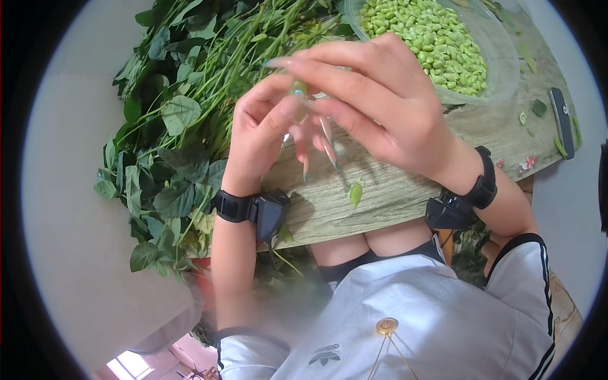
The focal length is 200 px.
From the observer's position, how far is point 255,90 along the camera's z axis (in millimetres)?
152

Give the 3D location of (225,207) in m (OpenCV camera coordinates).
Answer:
(-0.109, 0.022, 0.213)

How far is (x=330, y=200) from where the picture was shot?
0.254 metres

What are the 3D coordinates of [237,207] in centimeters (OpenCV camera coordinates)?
(-9.5, 2.2, 21.5)

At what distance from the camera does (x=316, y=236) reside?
0.265 meters

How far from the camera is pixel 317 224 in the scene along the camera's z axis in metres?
0.262

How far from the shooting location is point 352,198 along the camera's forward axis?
9.59 inches

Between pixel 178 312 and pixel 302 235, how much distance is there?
51.4 cm

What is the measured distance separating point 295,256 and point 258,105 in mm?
884

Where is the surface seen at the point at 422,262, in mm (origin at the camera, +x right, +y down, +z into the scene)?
(232, 164, 364)

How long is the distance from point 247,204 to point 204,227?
0.442ft

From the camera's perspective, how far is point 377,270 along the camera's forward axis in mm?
376

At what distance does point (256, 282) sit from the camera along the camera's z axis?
916mm

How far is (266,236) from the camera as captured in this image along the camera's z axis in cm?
24.6

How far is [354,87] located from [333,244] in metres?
0.380

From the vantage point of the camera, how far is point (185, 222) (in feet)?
0.977

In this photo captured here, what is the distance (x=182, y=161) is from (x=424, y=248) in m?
0.510
